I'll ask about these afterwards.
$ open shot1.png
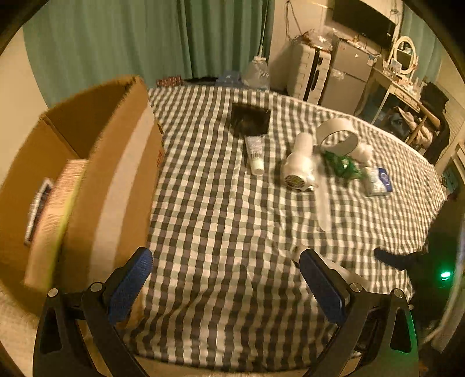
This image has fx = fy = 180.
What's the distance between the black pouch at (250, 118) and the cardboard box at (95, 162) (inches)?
9.8
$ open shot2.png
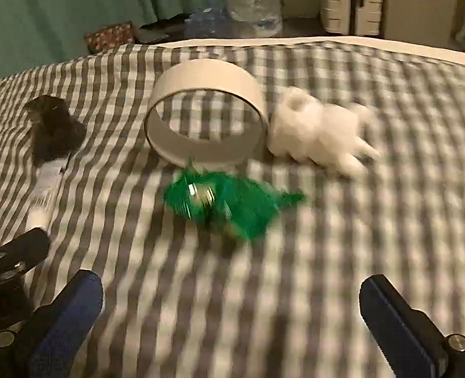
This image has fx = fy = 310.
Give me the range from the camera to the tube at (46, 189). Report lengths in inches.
9.1
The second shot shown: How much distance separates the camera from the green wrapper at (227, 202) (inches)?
6.9
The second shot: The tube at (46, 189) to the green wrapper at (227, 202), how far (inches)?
6.5
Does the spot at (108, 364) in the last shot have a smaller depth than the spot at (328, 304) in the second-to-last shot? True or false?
False.
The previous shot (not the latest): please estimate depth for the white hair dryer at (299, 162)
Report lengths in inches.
9.4
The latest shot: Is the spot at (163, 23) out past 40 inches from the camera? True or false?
True.
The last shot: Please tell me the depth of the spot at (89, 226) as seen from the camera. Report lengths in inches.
8.5
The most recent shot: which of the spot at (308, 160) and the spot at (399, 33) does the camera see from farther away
spot at (399, 33)
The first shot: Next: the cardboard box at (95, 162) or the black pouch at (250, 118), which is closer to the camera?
cardboard box
